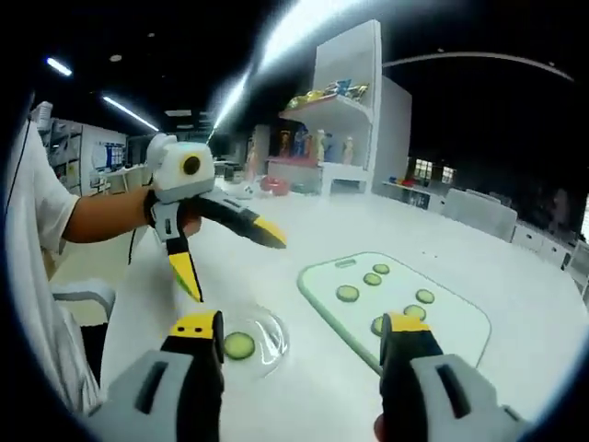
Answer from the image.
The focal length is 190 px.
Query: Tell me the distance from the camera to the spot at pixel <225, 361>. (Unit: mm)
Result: 135
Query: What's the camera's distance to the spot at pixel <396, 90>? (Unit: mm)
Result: 2564
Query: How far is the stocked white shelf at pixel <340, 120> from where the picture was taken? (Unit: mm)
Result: 1134
